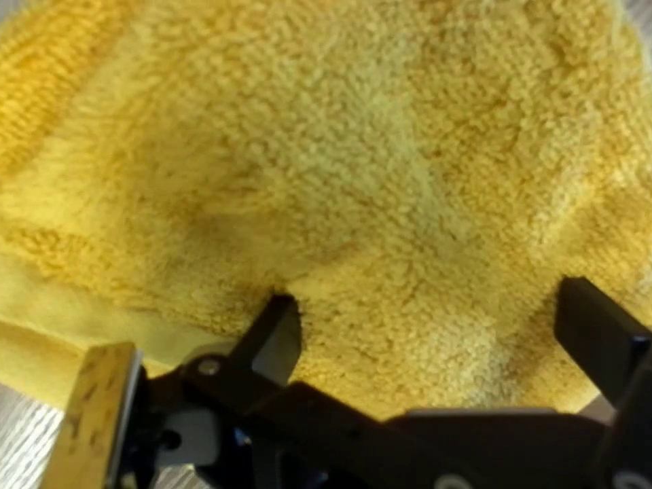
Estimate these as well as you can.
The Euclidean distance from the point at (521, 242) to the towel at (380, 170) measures 48mm.
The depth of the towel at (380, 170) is 123mm.
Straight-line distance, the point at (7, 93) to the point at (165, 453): 83mm.
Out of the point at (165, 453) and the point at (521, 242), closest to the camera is the point at (165, 453).
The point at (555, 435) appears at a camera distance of 86mm.
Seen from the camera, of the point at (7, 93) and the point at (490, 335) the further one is the point at (490, 335).
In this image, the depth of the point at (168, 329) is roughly 140mm.
